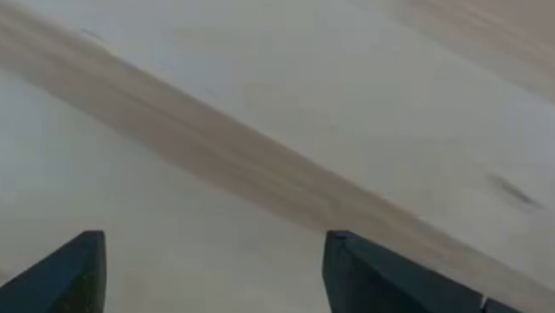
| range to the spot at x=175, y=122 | 15.7 cm. |
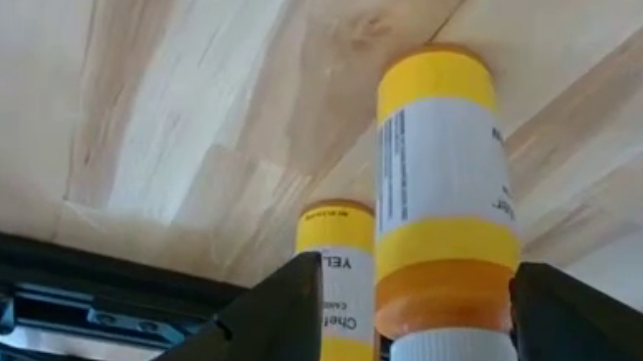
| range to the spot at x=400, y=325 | 11.5 cm. |
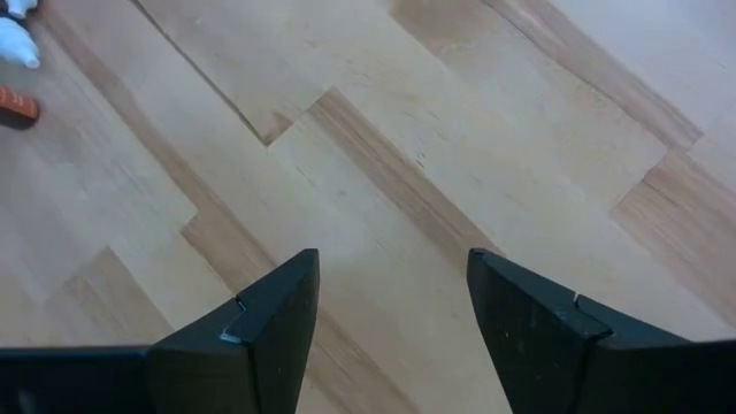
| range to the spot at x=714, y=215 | 15.7 cm. |
